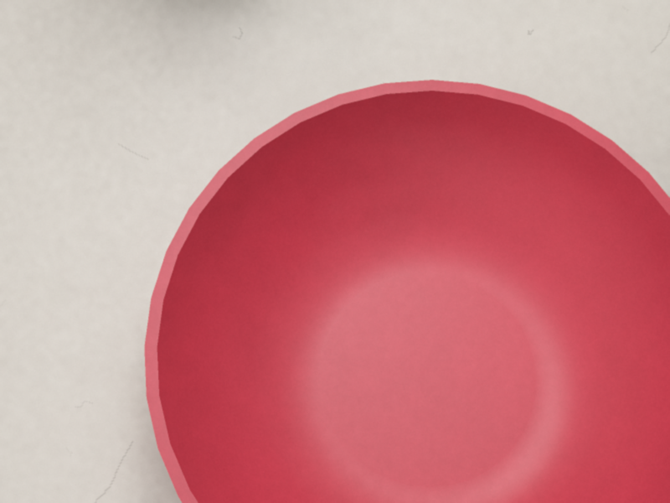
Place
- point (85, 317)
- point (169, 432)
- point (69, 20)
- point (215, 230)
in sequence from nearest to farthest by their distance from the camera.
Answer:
point (169, 432) → point (215, 230) → point (85, 317) → point (69, 20)

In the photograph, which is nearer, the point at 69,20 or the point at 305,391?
the point at 305,391

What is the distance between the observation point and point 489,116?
1.043 ft

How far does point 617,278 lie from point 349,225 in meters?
0.071

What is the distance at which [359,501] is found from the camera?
0.315m

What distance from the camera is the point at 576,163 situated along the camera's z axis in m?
0.317

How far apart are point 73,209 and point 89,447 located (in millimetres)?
66

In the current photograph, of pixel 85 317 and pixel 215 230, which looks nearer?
pixel 215 230

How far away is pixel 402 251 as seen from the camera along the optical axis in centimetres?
33.5

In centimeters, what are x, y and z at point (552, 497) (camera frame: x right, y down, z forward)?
(5.5, 6.2, 31.2)

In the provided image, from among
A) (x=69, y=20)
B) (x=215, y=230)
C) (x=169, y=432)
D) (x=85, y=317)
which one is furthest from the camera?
(x=69, y=20)

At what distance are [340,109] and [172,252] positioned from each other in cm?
5.6

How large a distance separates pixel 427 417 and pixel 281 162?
0.248 ft

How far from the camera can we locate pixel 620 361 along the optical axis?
318 millimetres

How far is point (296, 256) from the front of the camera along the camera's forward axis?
12.91 inches

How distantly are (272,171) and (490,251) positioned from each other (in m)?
0.064

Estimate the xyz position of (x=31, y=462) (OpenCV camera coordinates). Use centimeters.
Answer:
(-7.8, 5.4, 32.1)

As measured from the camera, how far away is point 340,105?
0.312m

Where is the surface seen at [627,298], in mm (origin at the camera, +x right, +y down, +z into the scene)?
(75, 12, 319)

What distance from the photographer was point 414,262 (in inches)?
13.16

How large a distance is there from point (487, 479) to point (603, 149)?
0.290 feet

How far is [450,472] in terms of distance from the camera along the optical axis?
0.318m
